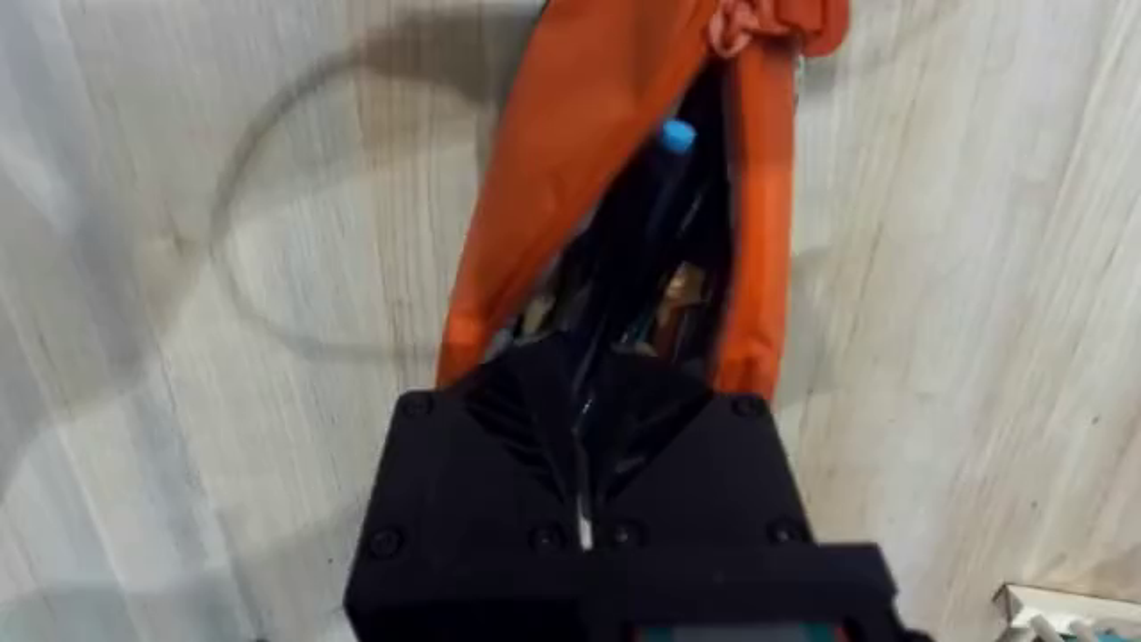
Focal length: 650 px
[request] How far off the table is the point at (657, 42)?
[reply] 0.080m
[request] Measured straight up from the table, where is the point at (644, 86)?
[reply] 0.082m
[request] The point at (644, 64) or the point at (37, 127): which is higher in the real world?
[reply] The point at (644, 64)
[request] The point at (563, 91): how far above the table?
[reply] 0.062m
